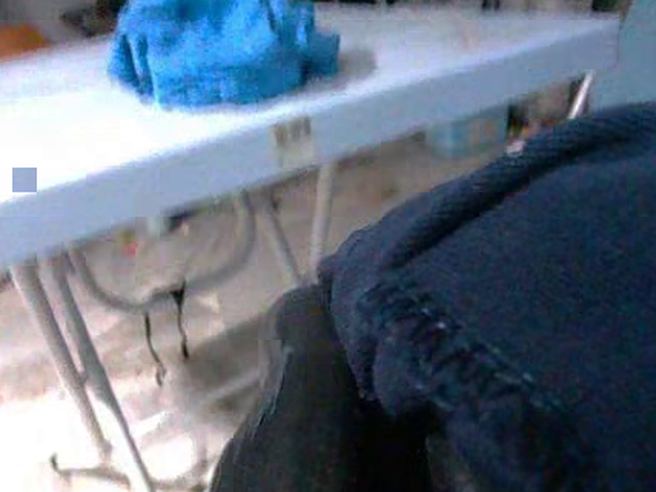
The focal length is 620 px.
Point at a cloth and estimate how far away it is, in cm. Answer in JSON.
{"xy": [211, 29], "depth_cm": 47.8}
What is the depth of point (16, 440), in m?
1.152
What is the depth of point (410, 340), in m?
0.061
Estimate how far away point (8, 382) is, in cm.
130.0
